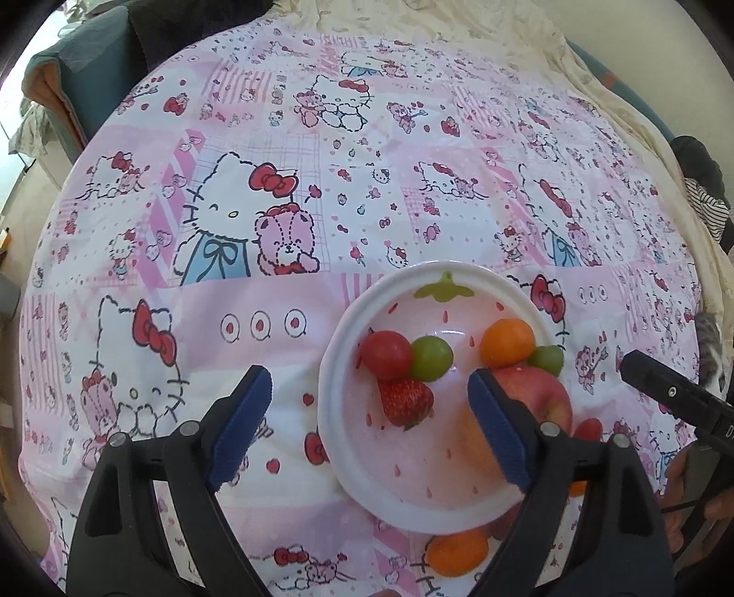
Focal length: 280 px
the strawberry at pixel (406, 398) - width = 32mm.
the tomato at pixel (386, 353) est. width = 33mm.
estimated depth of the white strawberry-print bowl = 165mm.
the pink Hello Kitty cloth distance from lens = 221mm.
